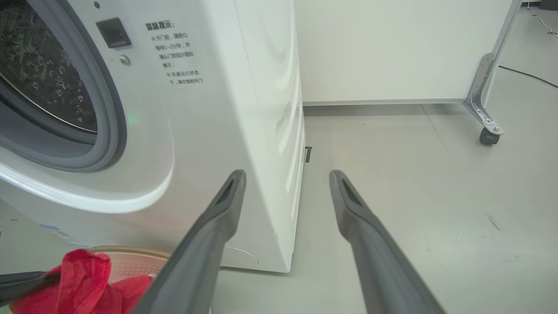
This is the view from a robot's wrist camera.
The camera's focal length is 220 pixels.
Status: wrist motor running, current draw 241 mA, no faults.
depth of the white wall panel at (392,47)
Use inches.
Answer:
About 27.5 in.
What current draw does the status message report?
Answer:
241 mA
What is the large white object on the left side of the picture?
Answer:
It is a front-loading washing machine with its round opening facing the left.
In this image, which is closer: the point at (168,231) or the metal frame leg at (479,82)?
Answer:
the point at (168,231)
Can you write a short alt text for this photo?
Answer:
A robot gripper points at the floor beside a white washing machine, with red fabric in a basket at the lower left.
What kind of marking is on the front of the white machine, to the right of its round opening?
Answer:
There are several lines of small dark printed text in Chinese characters.
